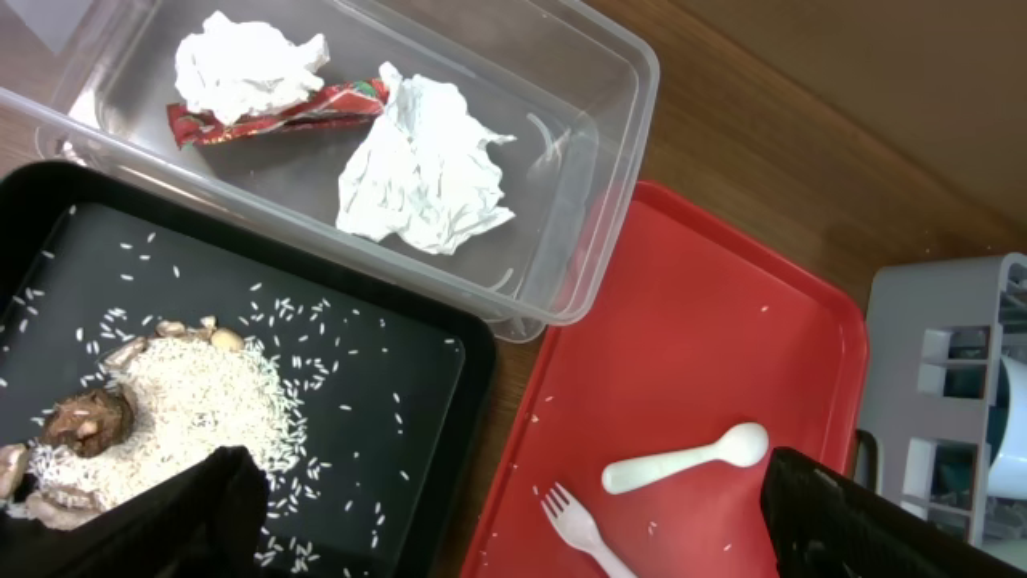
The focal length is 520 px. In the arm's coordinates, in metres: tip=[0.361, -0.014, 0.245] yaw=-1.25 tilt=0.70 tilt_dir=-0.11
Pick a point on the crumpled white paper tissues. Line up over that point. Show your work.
Crumpled white paper tissues: at (421, 169)
Where the gripper would land: (379, 404)
Gap right in the image ≈ 0.016 m
Gap up in the image ≈ 0.154 m
Image right, in the arm's axes = (cos(yaw), sin(yaw)) = (cos(-1.25), sin(-1.25)) = (0.315, -0.949)
Image up, in the arm's axes = (-sin(yaw), cos(yaw)) = (0.949, 0.315)
Move = gap right · image right + gap up · image up = 0.016 · (0.315, -0.949) + 0.154 · (0.949, 0.315) = (0.151, 0.033) m
Goal = tip + move = (0.361, -0.014) + (0.151, 0.033) = (0.512, 0.019) m
Length of the move = √(0.151² + 0.033²) = 0.155 m
Lined up before the move (within 0.02 m)? 0.155 ≥ 0.02, so no
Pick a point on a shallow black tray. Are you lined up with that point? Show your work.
Shallow black tray: at (421, 408)
Where the gripper would land: (379, 404)
Gap right in the image ≈ 0.027 m
Gap up in the image ≈ -0.003 m
Image right, in the arm's axes = (cos(yaw), sin(yaw)) = (cos(-1.25), sin(-1.25)) = (0.315, -0.949)
Image up, in the arm's axes = (-sin(yaw), cos(yaw)) = (0.949, 0.315)
Move = gap right · image right + gap up · image up = 0.027 · (0.315, -0.949) + (-0.003) · (0.949, 0.315) = (0.006, -0.027) m
Goal = tip + move = (0.361, -0.014) + (0.006, -0.027) = (0.367, -0.041) m
Length of the move = √(0.006² + (-0.027)²) = 0.028 m
Lined up (within 0.02 m)? 0.028 ≥ 0.02, so no
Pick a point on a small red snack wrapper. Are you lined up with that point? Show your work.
Small red snack wrapper: at (283, 109)
Where the gripper would land: (379, 404)
Gap right in the image ≈ -0.069 m
Gap up in the image ≈ 0.173 m
Image right, in the arm's axes = (cos(yaw), sin(yaw)) = (cos(-1.25), sin(-1.25)) = (0.315, -0.949)
Image up, in the arm's axes = (-sin(yaw), cos(yaw)) = (0.949, 0.315)
Move = gap right · image right + gap up · image up = -0.069 · (0.315, -0.949) + 0.173 · (0.949, 0.315) = (0.142, 0.120) m
Goal = tip + move = (0.361, -0.014) + (0.142, 0.120) = (0.503, 0.106) m
Length of the move = √(0.142² + 0.120²) = 0.186 m
Lined up (within 0.02 m)? 0.186 ≥ 0.02, so no
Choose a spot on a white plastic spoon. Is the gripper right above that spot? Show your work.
White plastic spoon: at (682, 463)
Where the gripper would land: (379, 404)
Gap right in the image ≈ 0.224 m
Gap up in the image ≈ -0.044 m
Image right, in the arm's axes = (cos(yaw), sin(yaw)) = (cos(-1.25), sin(-1.25)) = (0.315, -0.949)
Image up, in the arm's axes = (-sin(yaw), cos(yaw)) = (0.949, 0.315)
Move = gap right · image right + gap up · image up = 0.224 · (0.315, -0.949) + (-0.044) · (0.949, 0.315) = (0.029, -0.226) m
Goal = tip + move = (0.361, -0.014) + (0.029, -0.226) = (0.390, -0.240) m
Length of the move = √(0.029² + (-0.226)²) = 0.228 m
Lined up (within 0.02 m)? 0.228 ≥ 0.02, so no
